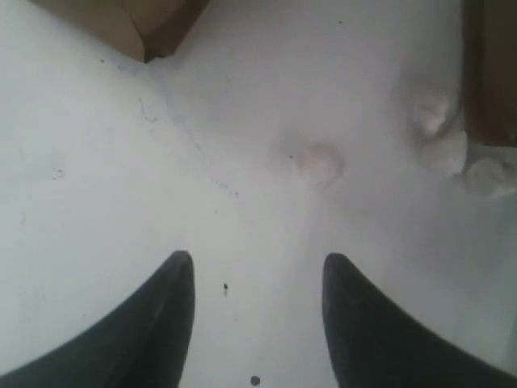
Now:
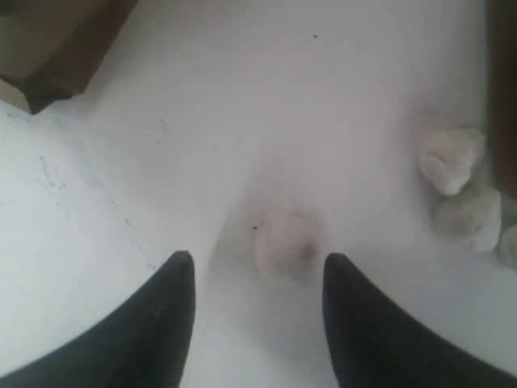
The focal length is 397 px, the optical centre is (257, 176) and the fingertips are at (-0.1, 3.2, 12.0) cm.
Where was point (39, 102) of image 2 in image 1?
[148, 56]
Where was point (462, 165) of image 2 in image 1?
[439, 112]
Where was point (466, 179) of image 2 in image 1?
[442, 121]
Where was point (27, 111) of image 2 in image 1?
[141, 61]
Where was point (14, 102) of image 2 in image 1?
[132, 54]
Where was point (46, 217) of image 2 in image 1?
[141, 142]
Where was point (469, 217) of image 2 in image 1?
[444, 151]
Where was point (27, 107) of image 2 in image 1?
[142, 58]
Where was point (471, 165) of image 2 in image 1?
[445, 111]
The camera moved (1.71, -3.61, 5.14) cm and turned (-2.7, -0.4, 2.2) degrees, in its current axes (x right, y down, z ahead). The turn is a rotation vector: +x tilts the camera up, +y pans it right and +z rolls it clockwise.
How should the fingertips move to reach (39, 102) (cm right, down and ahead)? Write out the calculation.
Match in image 1: (148, 56)
Lens distortion: small
With the camera's turn undone = (148, 56) rotated by (2.7, 0.4, -2.2) degrees = (144, 40)
Disparity in x = 144 - 39 = 105 px
Pixels from centre = 144 - 257 = -113 px
Depth = (focal length * move right - pixels from centre * move ahead) / disparity = (397 * 1.71 - (-113) * 5.14) / 105 = (678.87 - (-580.82)) / 105 = 1259.69 / 105 = 12.0 cm
Right of the camera = (x - centre x) * depth / focal length = (39 - 257) * 12.0 / 397 = -6.6 cm
Down from the camera = (y - centre y) * depth / focal length = (102 - 176) * 12.0 / 397 = -2.2 cm
Offset = (right, down, depth) - fingertips = (-6.6, -2.2, 12.0) - (-0.1, 3.2, 12.0) = (-6.5, -5.4, 0.0) cm
Would the fingertips close on that exact spot? no
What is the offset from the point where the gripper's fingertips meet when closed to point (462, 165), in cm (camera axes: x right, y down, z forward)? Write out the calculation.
Match in image 1: (439, 112)
Lens distortion: small
With the camera's turn undone = (439, 112) rotated by (2.7, 0.4, -2.2) degrees = (441, 85)
Disparity in y = 85 - 165 = -80 px
Pixels from centre = 85 - 176 = -91 px
Depth = (focal length * move down - pixels from centre * move ahead) / disparity = (397 * (-3.61) - (-91) * 5.14) / (-80) = (-1433.17 - (-467.74)) / (-80) = -965.43 / (-80) = 12.1 cm
Right of the camera = (x - centre x) * depth / focal length = (462 - 257) * 12.1 / 397 = 6.2 cm
Down from the camera = (y - centre y) * depth / focal length = (165 - 176) * 12.1 / 397 = -0.3 cm
Offset = (right, down, depth) - fingertips = (6.2, -0.3, 12.1) - (-0.1, 3.2, 12.0) = (6.3, -3.5, 0.1) cm
Would the fingertips close on that exact spot? no
